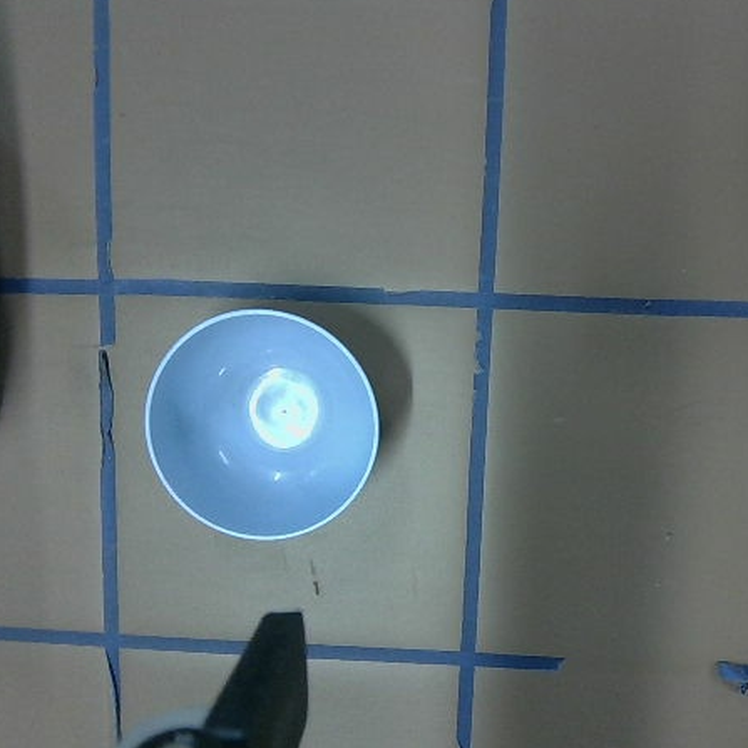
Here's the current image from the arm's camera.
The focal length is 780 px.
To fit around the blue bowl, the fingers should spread 13 centimetres.
